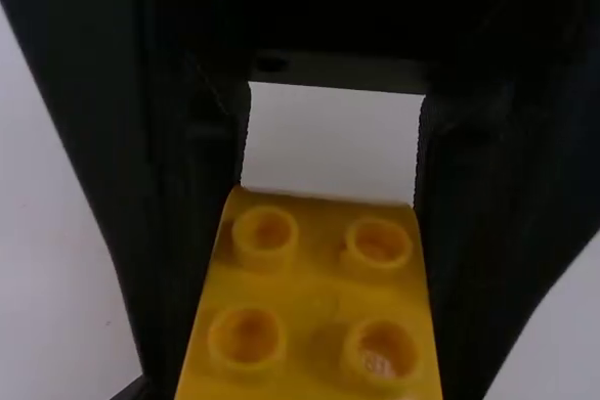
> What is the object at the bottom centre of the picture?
A yellow toy building block
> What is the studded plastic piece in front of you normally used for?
Building things in play
> Vertically, in the gripper's view, how far is the yellow block at (322, 349) from the jaws' center line? Give it in mm.
Roughly 37 millimetres up.
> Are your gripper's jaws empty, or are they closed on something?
They are closed on something.
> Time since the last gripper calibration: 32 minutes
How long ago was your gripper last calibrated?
32 minutes ago
